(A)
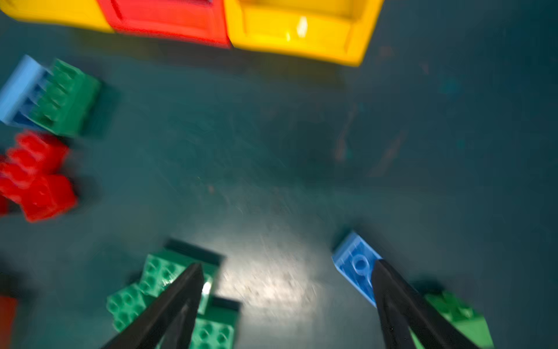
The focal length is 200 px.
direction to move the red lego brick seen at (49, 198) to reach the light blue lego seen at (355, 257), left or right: right
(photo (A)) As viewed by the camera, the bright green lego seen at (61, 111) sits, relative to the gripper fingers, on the left.
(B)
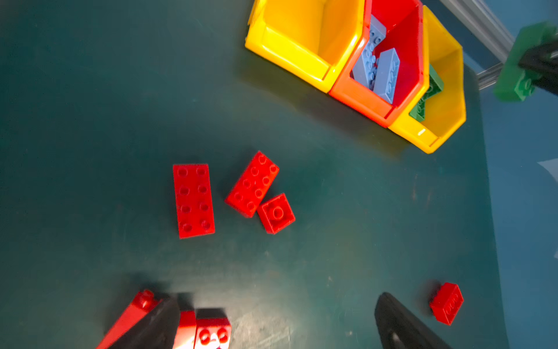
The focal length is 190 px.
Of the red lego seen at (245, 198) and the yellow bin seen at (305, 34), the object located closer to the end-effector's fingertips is the red lego.
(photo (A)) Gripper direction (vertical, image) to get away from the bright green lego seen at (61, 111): down.
